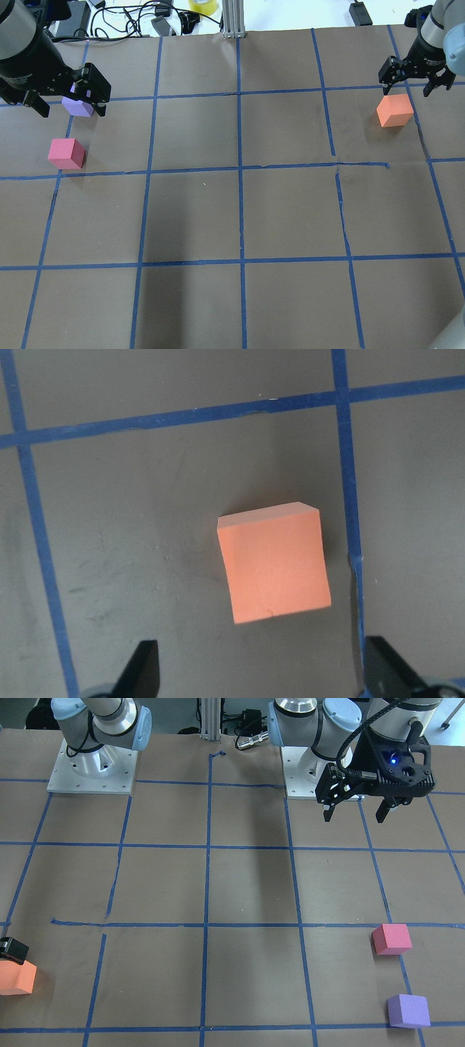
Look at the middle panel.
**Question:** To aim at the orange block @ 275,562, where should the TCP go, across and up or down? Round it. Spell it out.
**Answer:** One centimetre right, three centimetres up

